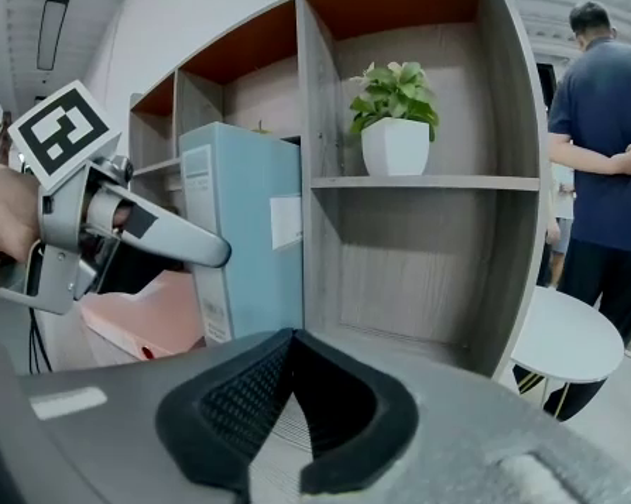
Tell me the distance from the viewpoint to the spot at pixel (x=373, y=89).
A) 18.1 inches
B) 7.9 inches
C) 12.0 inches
B) 7.9 inches
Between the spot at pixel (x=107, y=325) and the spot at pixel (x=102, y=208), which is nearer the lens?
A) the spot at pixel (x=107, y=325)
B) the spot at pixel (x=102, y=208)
B) the spot at pixel (x=102, y=208)
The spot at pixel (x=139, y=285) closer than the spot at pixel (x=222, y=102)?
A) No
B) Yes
B) Yes
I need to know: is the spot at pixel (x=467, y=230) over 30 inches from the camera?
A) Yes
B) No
B) No
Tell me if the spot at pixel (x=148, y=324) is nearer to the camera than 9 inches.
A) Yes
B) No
B) No
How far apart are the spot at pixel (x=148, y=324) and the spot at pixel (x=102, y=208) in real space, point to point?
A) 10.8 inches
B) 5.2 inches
A) 10.8 inches
